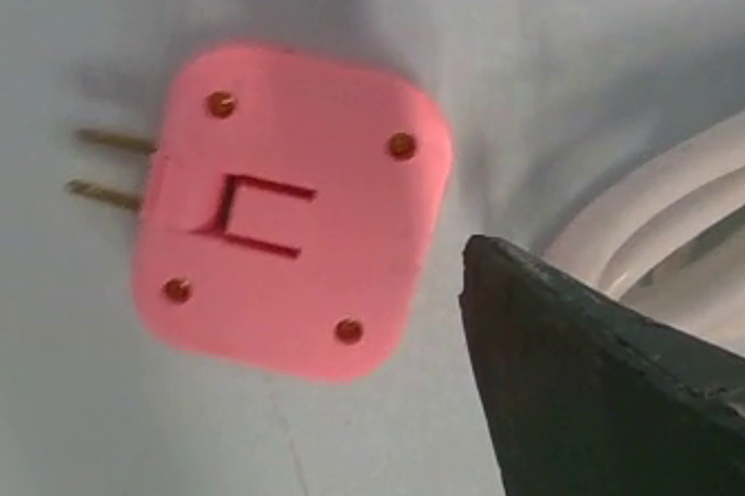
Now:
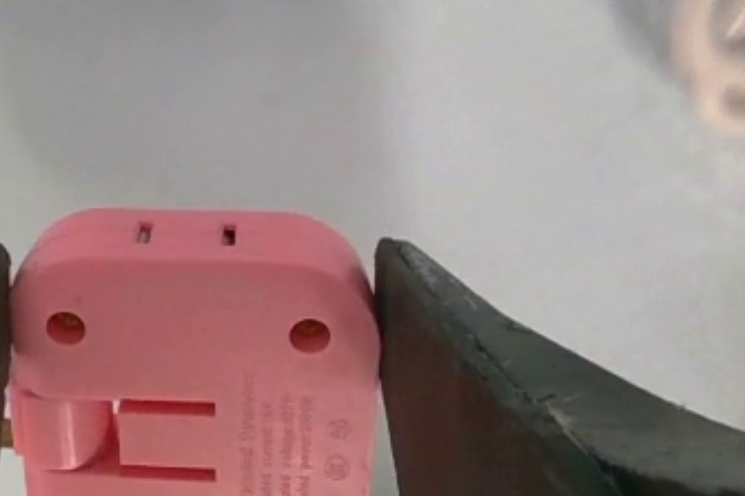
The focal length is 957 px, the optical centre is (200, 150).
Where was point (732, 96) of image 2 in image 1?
hidden
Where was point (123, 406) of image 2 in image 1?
moved
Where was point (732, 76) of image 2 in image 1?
hidden
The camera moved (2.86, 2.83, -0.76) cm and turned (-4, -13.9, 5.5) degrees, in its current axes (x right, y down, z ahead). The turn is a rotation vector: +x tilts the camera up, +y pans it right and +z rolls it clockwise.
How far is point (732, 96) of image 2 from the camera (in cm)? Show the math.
Same point in image 1: hidden, so can't triangulate
Depth by eye ≈ 17.3 cm
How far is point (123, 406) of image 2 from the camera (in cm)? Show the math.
Same point in image 1: it moved, so can't triangulate
Depth by eye ≈ 14.4 cm
